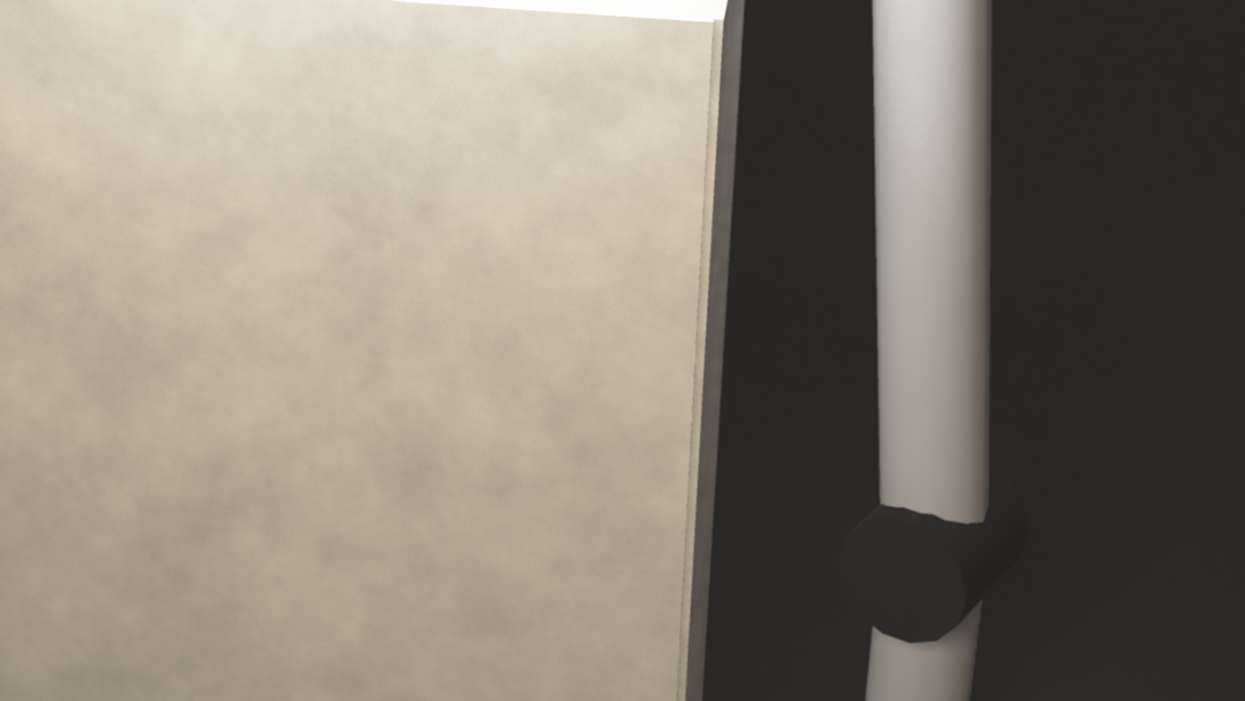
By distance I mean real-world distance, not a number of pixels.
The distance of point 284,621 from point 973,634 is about 1.6ft.
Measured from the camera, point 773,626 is 6.2ft away.
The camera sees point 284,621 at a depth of 4.7ft.
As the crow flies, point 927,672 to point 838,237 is 3.2ft.
